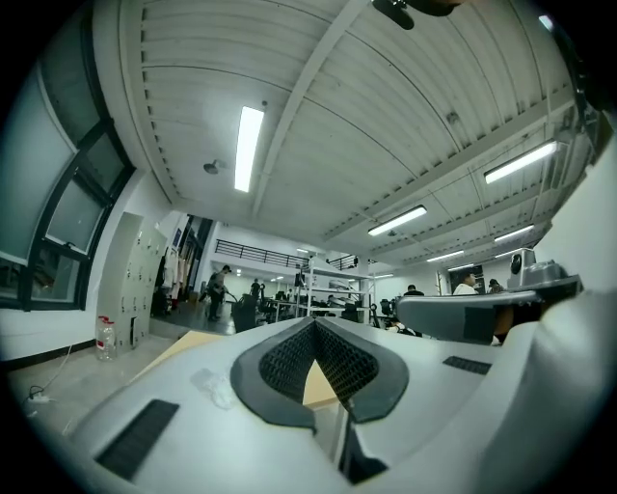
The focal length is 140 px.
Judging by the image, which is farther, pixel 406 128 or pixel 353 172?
pixel 353 172

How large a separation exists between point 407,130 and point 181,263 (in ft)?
15.209

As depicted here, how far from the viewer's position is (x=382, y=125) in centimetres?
117.4

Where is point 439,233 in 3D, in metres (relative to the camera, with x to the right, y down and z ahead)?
(3.016, -0.324, 2.830)

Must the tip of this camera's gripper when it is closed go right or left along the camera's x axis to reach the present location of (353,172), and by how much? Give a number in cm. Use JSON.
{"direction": "right", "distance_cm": 55.4}

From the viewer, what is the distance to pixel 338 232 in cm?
331.9

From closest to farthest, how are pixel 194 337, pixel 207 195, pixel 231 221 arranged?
pixel 194 337
pixel 207 195
pixel 231 221

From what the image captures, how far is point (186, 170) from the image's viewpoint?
1.785m

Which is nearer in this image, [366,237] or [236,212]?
[236,212]

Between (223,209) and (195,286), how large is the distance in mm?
4320

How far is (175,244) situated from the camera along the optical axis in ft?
9.583

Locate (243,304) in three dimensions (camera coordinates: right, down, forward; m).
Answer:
(-0.738, 0.622, 1.427)

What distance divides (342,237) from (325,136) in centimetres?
274.7

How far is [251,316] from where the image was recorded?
1.581m

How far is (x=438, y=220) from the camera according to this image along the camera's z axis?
2.577 m

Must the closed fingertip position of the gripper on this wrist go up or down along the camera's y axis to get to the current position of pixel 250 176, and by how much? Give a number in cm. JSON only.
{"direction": "up", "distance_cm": 89.2}

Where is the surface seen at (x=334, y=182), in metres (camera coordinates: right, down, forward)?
(0.326, -0.952, 2.064)

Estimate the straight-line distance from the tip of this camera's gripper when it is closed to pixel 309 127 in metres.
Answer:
1.778

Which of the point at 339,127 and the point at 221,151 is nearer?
the point at 339,127

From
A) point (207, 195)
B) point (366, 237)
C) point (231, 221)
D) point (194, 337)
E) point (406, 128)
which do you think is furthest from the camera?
point (366, 237)

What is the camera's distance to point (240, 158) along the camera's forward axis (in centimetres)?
132.4

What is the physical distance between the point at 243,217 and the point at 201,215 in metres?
0.903

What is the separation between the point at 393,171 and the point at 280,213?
221.6cm

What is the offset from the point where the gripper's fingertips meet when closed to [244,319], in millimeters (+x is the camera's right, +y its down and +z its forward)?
(-759, 761, 1330)

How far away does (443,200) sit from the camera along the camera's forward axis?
1.979 metres

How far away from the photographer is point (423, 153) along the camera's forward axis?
4.431ft

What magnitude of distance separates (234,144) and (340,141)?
4.216 feet
